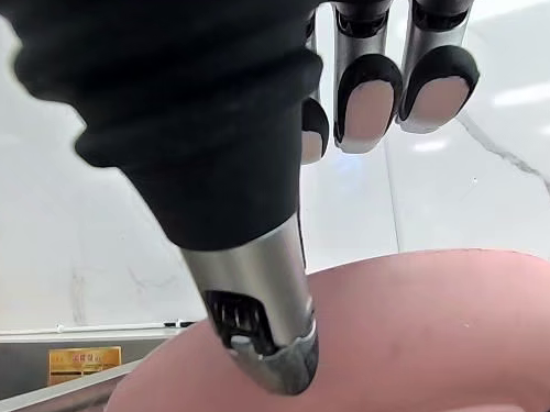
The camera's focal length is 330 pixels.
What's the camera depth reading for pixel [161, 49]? 4.3 centimeters
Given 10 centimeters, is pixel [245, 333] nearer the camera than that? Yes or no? Yes
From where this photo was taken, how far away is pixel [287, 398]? 7.9 centimeters
